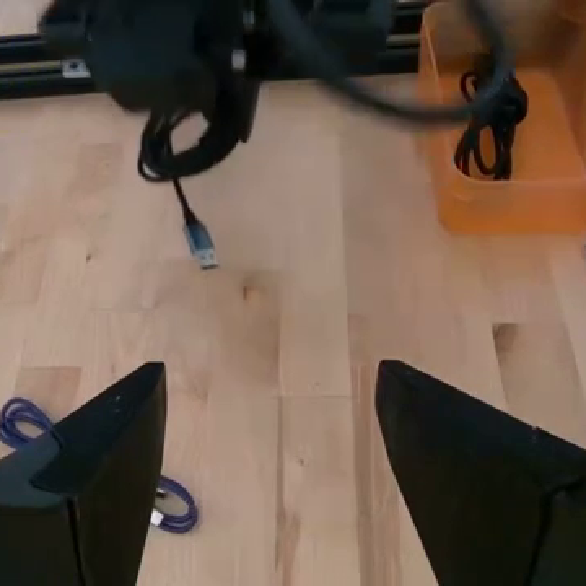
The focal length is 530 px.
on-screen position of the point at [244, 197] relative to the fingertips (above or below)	above
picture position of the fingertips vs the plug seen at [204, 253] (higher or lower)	lower
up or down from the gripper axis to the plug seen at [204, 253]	down
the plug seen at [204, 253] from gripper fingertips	29.5 cm
